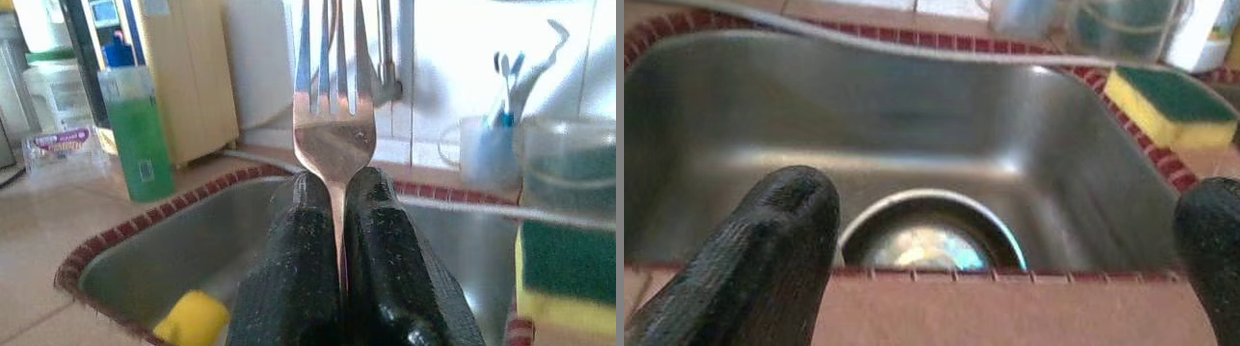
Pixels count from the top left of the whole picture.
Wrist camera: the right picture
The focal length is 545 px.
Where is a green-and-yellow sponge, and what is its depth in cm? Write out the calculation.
Location: (1168, 102)
Endpoints: (1116, 69), (1224, 146)
Size in the image = sqrt((1224 - 1116)^2 + (146 - 69)^2) = 133 px
Real size: about 10.8 cm
Distance from the camera = focal length * real size / size in the image = 545 * 10.8 / 133 = 44.3 cm
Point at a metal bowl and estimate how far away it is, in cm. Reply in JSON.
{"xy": [927, 233], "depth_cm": 42.1}
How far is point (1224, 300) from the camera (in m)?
0.085
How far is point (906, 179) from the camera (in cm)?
57.8
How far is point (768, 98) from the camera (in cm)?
51.9
